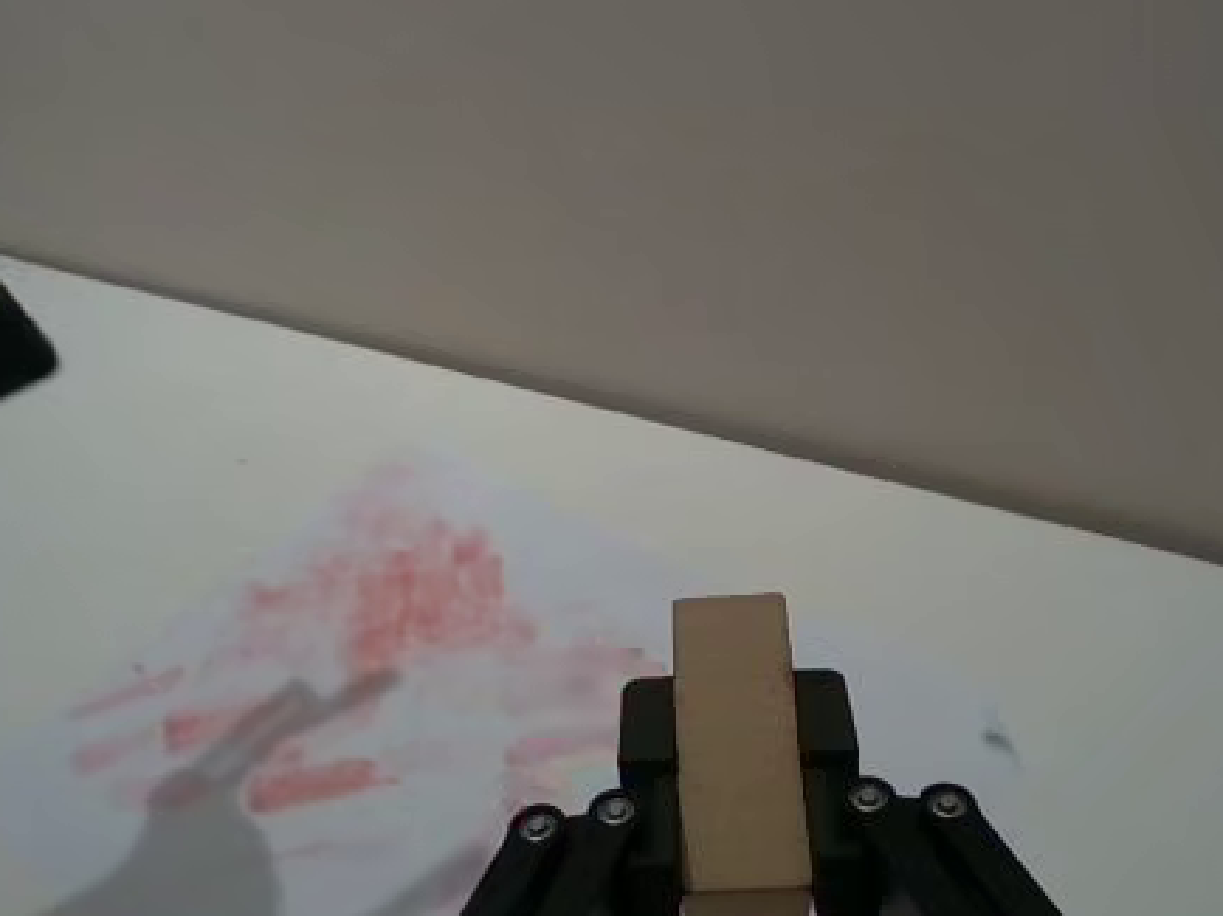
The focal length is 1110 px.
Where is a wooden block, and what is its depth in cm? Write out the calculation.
Location: (736, 663)
Edges: (681, 768), (799, 762)
Size in pixels = sqrt((799 - 681)**2 + (768 - 762)**2) = 118 px
Physical size ~ 1.6 cm
Distance = focal length * physical size / size in pixels = 1110 * 1.6 / 118 = 15.1 cm
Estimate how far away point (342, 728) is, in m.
0.364
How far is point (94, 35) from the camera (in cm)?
53.3
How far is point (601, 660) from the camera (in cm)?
37.3
